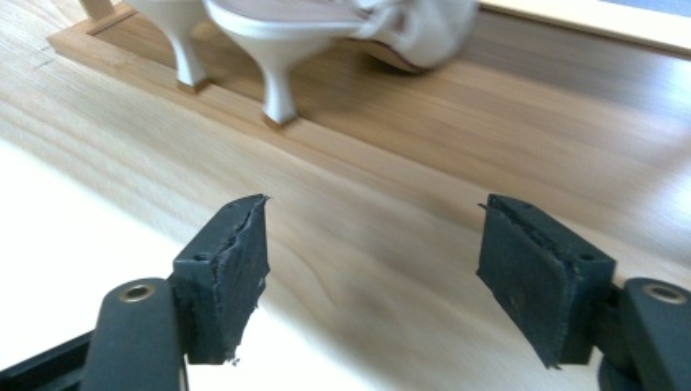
Which is farther out, point (514, 238) or point (553, 72)? Answer in JSON.
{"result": "point (553, 72)"}
Tell me how far into the scene point (507, 292) sits, measured from the camera. I need it in mm. Answer in JSON.
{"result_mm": 88}
Estimate how far from the lens point (365, 140) is. I need it in mm. Answer in JSON.
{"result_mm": 199}
What is the distance between the camera and point (85, 313)? I need it in mm. Answer in JSON.
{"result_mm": 147}
So how far away from us is point (219, 17) in this picture? I need it in mm. Answer in JSON.
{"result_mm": 151}
how far away is point (514, 238) from point (553, 72)
I need it in mm. Answer in JSON.
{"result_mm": 204}
How much distance separates the camera from point (207, 300)? I need it in mm. Answer in JSON.
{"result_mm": 68}
